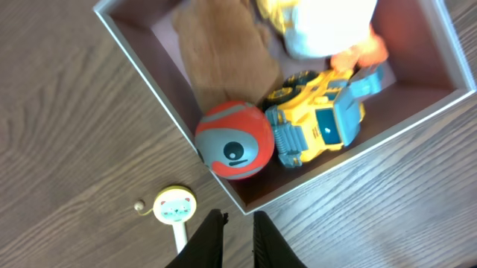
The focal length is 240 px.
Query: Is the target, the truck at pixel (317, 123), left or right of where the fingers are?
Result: right
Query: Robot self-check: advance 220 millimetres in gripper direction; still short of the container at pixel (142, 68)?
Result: no
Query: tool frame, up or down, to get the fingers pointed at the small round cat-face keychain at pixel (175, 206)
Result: down
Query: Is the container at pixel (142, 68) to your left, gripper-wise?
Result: yes
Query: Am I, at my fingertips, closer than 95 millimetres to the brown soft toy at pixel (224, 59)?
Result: no
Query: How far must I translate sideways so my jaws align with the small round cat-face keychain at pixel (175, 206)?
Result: 76 millimetres to the left
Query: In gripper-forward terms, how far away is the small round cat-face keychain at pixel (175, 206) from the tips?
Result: around 151 millimetres
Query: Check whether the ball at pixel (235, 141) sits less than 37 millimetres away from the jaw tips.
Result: no
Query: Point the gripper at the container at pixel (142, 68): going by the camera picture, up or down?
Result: up
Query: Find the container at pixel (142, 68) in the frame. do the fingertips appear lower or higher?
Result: lower
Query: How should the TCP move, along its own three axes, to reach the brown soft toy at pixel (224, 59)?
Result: 10 millimetres to the left, 43 millimetres up and 112 millimetres forward
